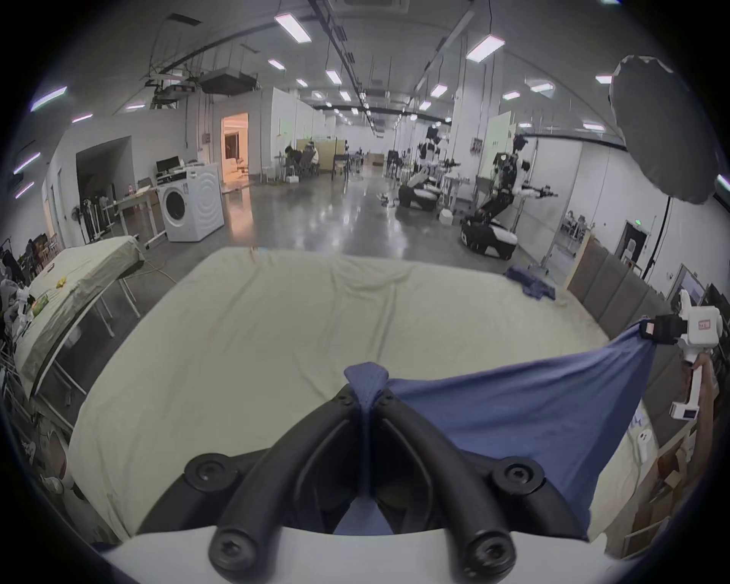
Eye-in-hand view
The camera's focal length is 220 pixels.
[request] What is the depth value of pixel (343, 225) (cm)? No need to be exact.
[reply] 266 cm.
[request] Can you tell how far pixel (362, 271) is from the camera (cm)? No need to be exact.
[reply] Looks like 82 cm.
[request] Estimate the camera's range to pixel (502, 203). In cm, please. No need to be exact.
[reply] I'd estimate 207 cm.
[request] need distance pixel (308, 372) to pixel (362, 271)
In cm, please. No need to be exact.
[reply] About 47 cm, straight-line.
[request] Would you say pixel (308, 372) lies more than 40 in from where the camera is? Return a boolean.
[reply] False
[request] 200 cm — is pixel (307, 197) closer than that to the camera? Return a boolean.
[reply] False
